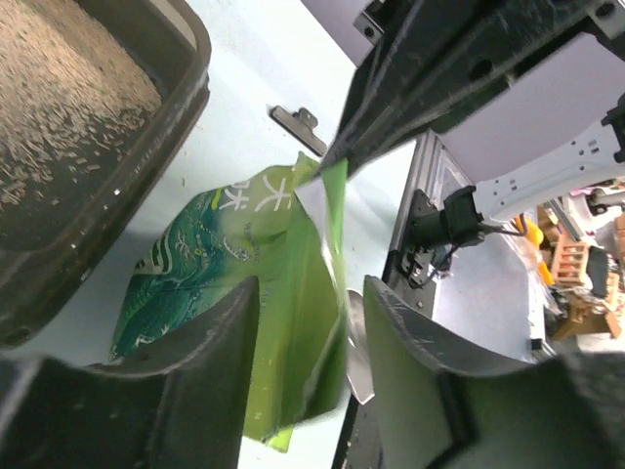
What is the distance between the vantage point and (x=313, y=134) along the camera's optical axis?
0.59m

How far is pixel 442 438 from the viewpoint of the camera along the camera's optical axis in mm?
63

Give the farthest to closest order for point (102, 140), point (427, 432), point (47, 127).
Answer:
point (102, 140) > point (47, 127) > point (427, 432)

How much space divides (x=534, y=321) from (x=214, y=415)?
106.5 centimetres

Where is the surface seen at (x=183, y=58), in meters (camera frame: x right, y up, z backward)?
(-0.134, 0.182, -0.383)

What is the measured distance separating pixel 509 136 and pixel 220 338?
0.89 m

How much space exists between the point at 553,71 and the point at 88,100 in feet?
2.49

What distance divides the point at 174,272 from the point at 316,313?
0.17 meters

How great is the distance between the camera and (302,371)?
142mm

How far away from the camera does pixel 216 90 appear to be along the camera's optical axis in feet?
1.60

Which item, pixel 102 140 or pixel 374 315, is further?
pixel 102 140

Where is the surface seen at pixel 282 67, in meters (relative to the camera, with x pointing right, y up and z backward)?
(-0.051, 0.263, -0.590)

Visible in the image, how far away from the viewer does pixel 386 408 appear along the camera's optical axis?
0.345 feet

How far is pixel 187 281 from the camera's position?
0.26 meters

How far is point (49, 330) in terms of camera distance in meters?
0.30

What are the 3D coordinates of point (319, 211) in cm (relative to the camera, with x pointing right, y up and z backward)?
(0.2, 1.0, -15.1)

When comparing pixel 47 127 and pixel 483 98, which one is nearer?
pixel 483 98

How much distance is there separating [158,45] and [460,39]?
344 millimetres

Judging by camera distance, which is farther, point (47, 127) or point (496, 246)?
point (496, 246)

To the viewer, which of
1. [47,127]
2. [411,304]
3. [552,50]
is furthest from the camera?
[411,304]

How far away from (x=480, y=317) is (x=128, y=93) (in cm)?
73.0

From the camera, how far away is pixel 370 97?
0.527 feet

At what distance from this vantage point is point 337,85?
677 mm
